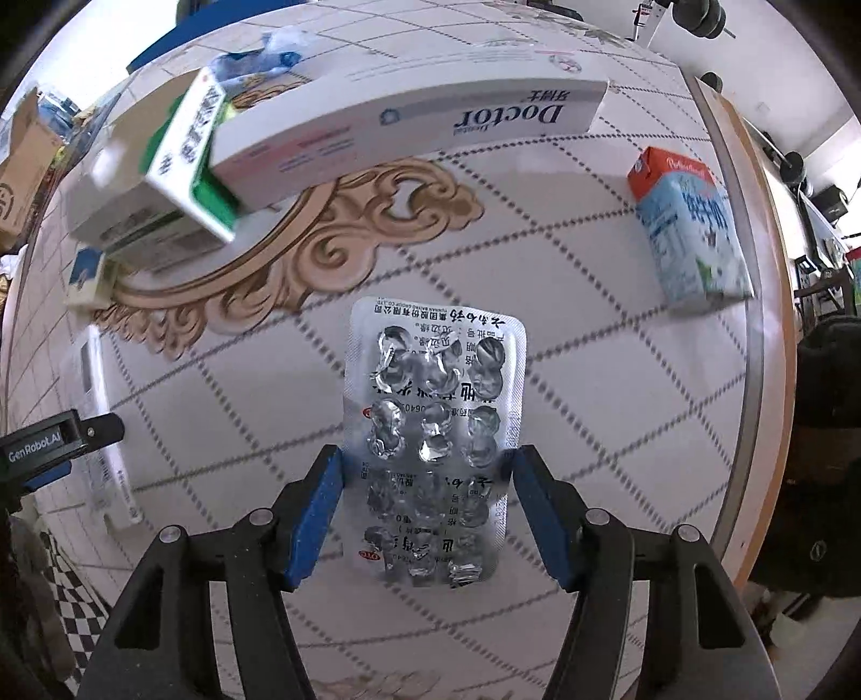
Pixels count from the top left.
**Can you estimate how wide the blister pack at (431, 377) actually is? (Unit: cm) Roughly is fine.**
I'd estimate 6 centimeters.

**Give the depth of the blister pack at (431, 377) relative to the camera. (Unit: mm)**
The depth is 110 millimeters.

